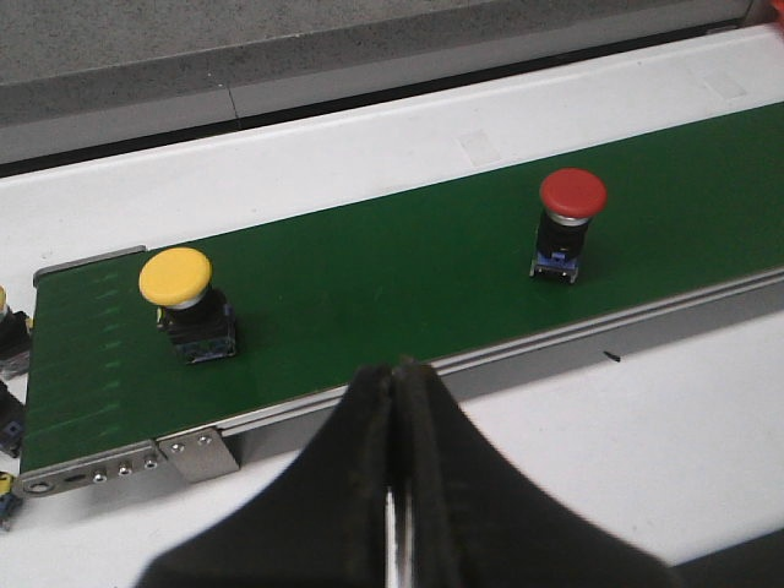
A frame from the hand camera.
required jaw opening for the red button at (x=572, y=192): 0.036 metres
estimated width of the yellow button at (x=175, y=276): 0.037 metres
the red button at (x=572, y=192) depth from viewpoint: 0.344 metres
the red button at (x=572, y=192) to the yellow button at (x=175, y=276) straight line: 0.227 metres
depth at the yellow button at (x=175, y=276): 0.330 metres
